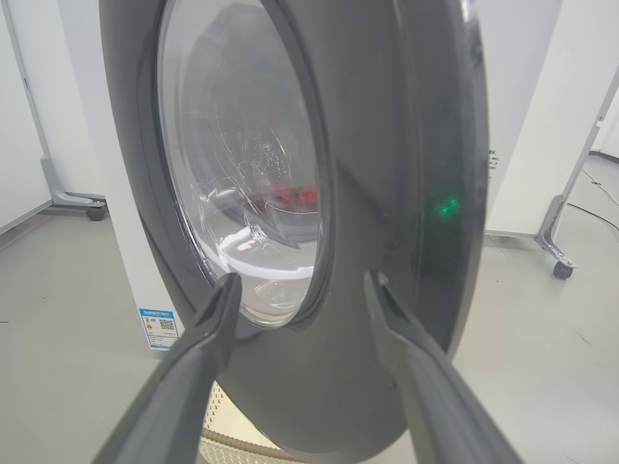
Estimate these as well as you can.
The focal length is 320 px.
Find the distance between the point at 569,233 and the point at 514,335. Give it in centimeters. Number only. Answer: 88.9
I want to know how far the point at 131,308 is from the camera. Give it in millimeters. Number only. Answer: 763
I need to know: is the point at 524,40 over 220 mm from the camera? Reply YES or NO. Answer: YES
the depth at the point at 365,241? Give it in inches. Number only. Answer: 4.9
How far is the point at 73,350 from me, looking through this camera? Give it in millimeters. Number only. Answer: 637
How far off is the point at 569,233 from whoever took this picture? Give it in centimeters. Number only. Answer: 138.2
